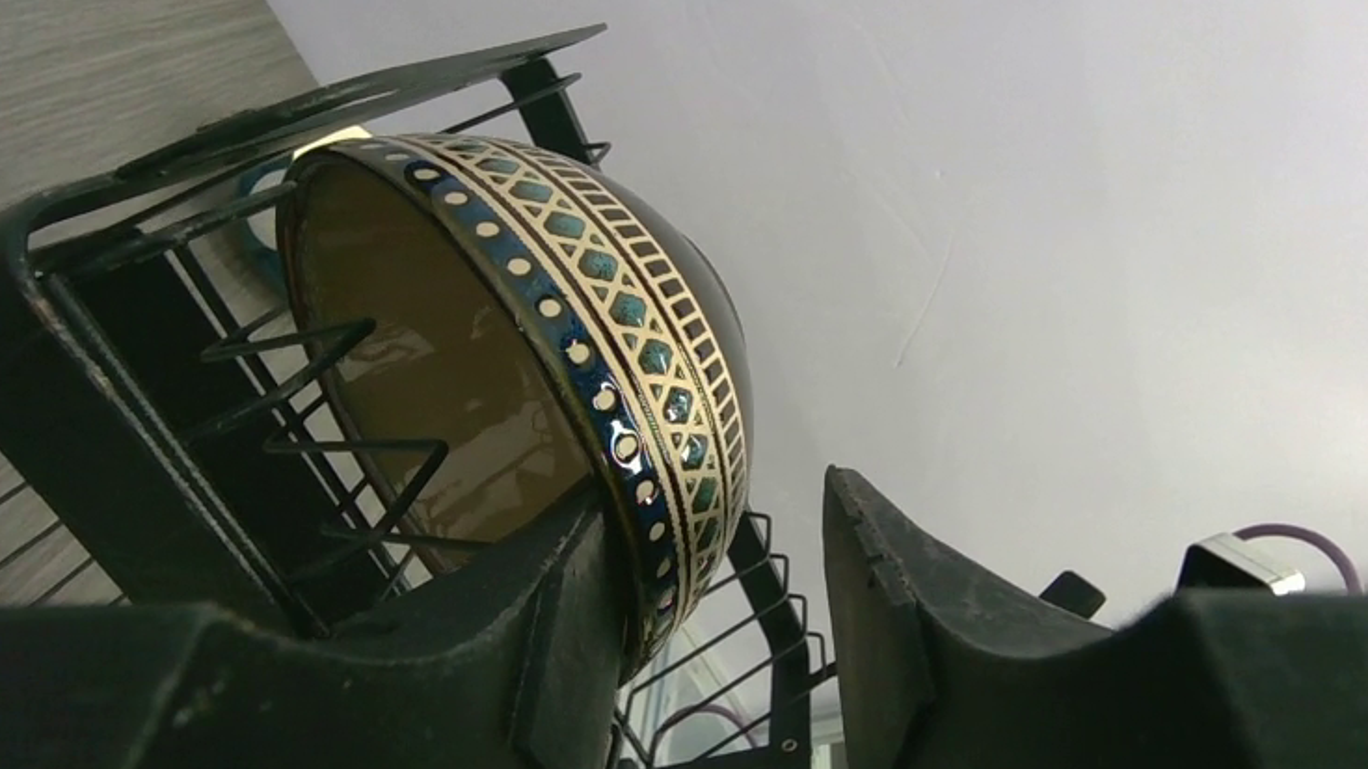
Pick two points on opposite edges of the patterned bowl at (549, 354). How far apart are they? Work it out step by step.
Physical size ≈ 10.2 cm
Edges: (280, 218), (745, 497)
Apparent size = sqrt((745 - 280)^2 + (497 - 218)^2) = 542 px
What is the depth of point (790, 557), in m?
0.810
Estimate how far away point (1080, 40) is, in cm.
55.2
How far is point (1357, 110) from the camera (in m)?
0.574
